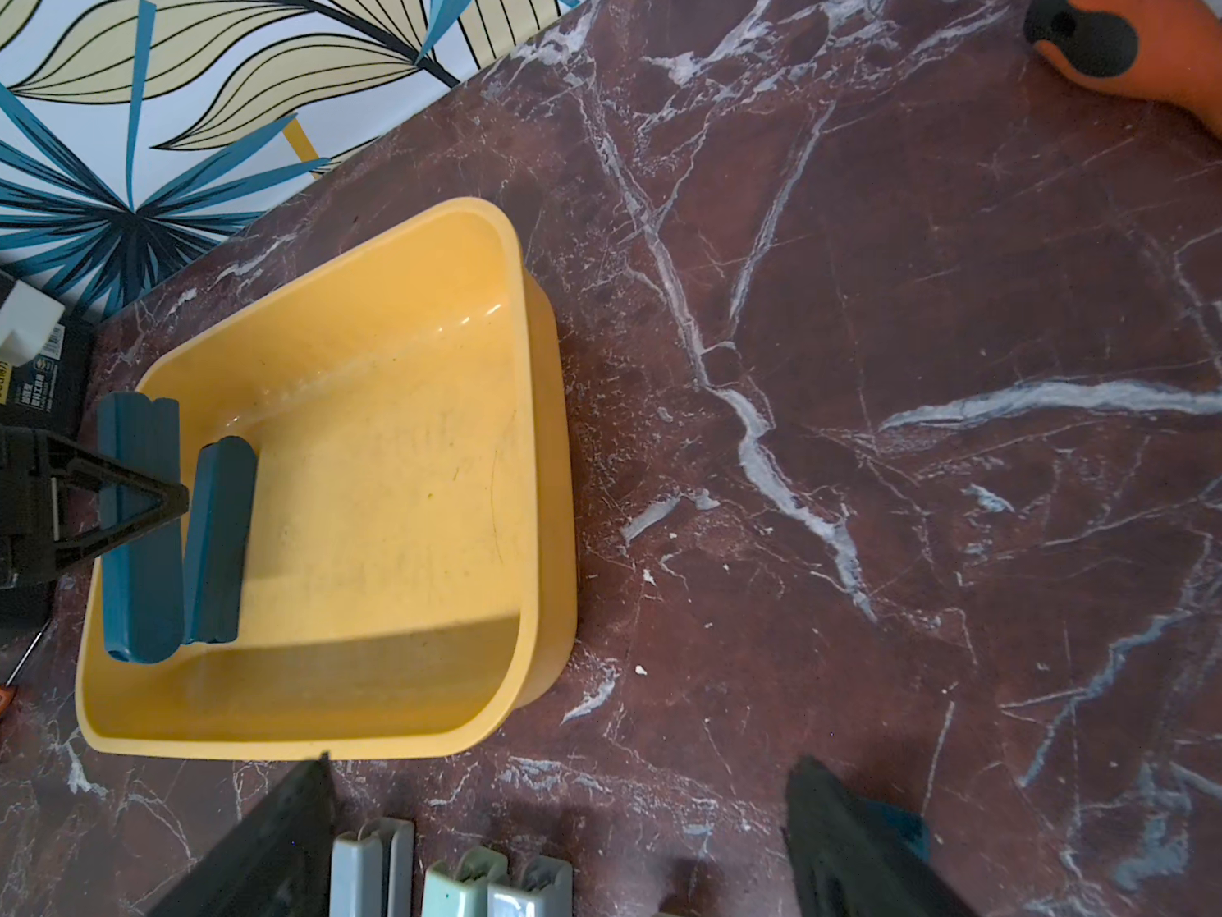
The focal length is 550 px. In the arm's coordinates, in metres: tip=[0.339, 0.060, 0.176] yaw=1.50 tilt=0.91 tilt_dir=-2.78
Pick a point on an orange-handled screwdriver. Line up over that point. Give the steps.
Orange-handled screwdriver: pixel (1144, 43)
Where the gripper would land: (741, 723)
Gap right in the image ≈ 0.168 m
Gap up in the image ≈ 0.218 m
Image right, in the arm's axes = (cos(yaw), sin(yaw)) = (cos(1.50), sin(1.50)) = (0.071, 0.997)
Image up, in the arm's axes = (-sin(yaw), cos(yaw)) = (-0.997, 0.071)
Move = gap right × image right + gap up × image up = 0.168 × (0.071, 0.997) + 0.218 × (-0.997, 0.071) = (-0.205, 0.183) m
Target = tip + move = (0.339, 0.060) + (-0.205, 0.183) = (0.134, 0.243) m
Length of the move = √((-0.205)² + 0.183²) = 0.275 m
Already lined up (within 0.02 m)? 0.275 ≥ 0.02, so no
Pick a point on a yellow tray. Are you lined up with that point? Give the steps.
Yellow tray: pixel (383, 374)
Where the gripper would land: (741, 723)
Gap right in the image ≈ -0.221 m
Gap up in the image ≈ 0.202 m
Image right, in the arm's axes = (cos(yaw), sin(yaw)) = (cos(1.50), sin(1.50)) = (0.071, 0.997)
Image up, in the arm's axes = (-sin(yaw), cos(yaw)) = (-0.997, 0.071)
Move = gap right × image right + gap up × image up = -0.221 × (0.071, 0.997) + 0.202 × (-0.997, 0.071) = (-0.217, -0.206) m
Target = tip + move = (0.339, 0.060) + (-0.217, -0.206) = (0.122, -0.146) m
Length of the move = √((-0.217)² + (-0.206)²) = 0.299 m
Lined up (within 0.02 m)? 0.299 ≥ 0.02, so no
